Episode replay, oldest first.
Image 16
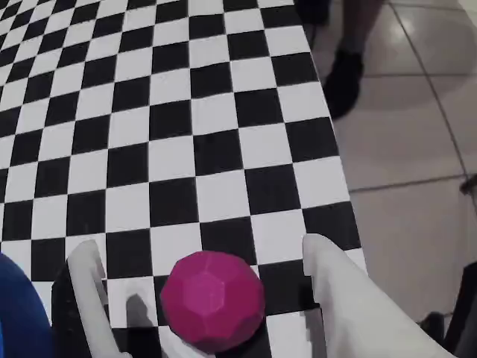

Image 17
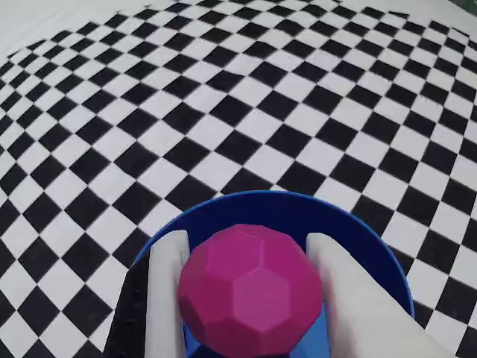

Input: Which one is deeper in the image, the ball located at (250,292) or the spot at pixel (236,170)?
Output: The spot at pixel (236,170).
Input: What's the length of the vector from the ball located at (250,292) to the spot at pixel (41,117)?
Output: About 228 mm.
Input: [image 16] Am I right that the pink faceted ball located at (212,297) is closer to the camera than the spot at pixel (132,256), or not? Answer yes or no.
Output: Yes.
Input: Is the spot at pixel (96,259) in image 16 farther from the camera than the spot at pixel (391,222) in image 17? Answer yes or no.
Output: No.
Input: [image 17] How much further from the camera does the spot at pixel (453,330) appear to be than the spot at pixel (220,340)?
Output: About 78 mm.
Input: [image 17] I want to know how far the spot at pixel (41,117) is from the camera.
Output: About 236 mm.
